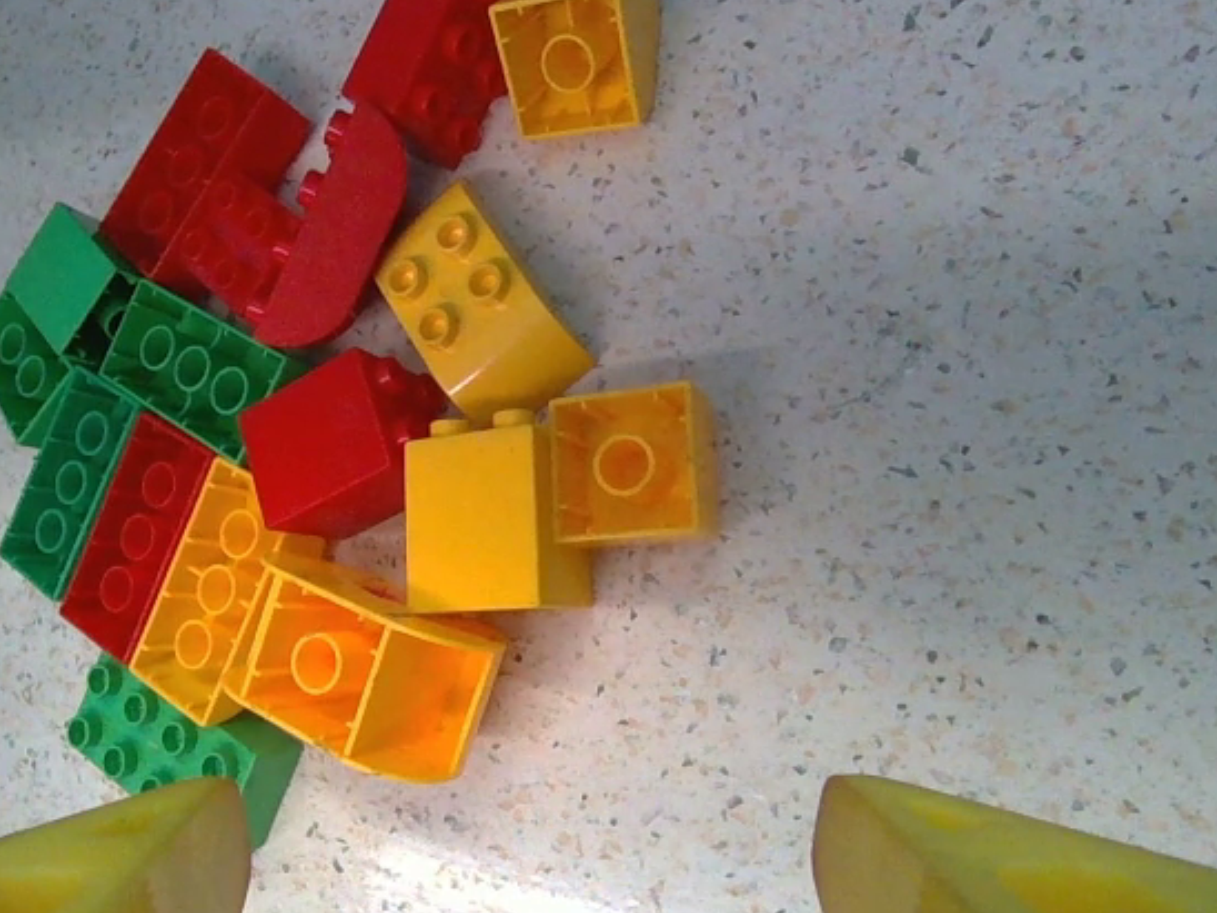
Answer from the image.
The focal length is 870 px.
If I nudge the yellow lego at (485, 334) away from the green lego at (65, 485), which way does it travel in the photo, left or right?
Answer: right
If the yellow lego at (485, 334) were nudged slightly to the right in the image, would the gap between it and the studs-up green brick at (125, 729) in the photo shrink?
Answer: no
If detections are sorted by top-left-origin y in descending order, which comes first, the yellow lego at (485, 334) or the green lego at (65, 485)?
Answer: the green lego
